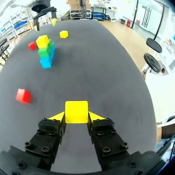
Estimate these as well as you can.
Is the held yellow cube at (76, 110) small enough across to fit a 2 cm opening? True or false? False
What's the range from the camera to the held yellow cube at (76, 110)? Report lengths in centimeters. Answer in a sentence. Measured from the camera, the held yellow cube at (76, 110) is 10.4 cm away.
